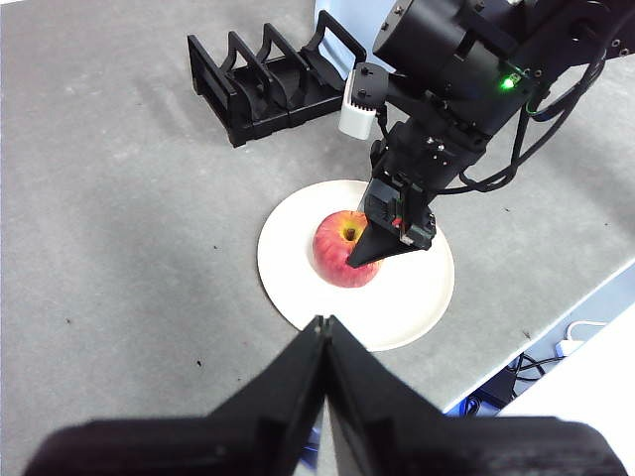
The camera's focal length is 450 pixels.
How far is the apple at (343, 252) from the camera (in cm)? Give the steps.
Actual size ≈ 7.7 cm
Edges: (330, 215), (357, 287)
Size in the image = √((357 - 330)² + (287 - 215)²) = 77 px
Distance from the camera = focal length × actual size / size in the image = 450 × 7.7 / 77 = 45.0 cm
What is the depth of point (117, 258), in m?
0.451
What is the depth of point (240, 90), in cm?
55.9
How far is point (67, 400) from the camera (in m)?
0.374
